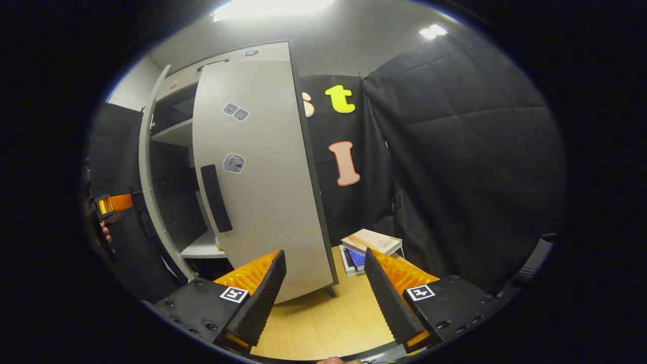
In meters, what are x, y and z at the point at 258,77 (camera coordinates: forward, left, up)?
(0.293, 0.167, 0.310)

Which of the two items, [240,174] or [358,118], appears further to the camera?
[358,118]

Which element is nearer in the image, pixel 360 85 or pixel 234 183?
pixel 234 183

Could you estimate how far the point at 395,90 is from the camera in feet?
2.558

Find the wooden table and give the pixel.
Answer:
(323, 324)

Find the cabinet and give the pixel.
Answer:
(177, 136)

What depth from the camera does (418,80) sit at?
591 millimetres

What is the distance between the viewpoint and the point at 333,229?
3.297ft

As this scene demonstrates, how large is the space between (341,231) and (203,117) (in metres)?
1.012

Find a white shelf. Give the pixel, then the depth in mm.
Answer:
[201,249], 363 mm

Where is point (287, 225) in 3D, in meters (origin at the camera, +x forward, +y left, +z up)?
(0.356, 0.085, -0.105)

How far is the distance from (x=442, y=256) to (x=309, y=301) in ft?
2.716

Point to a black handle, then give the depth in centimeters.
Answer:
(216, 198), 26.4 centimeters

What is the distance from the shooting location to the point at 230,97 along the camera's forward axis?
0.871ft

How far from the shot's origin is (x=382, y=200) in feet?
3.553

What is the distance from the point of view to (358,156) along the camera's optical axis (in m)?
1.064

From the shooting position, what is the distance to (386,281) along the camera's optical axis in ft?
0.273

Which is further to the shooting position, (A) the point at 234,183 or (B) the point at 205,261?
(B) the point at 205,261

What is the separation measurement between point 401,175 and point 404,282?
1.052 meters

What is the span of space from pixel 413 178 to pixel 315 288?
0.860m

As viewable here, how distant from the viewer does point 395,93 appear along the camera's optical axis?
0.796 metres
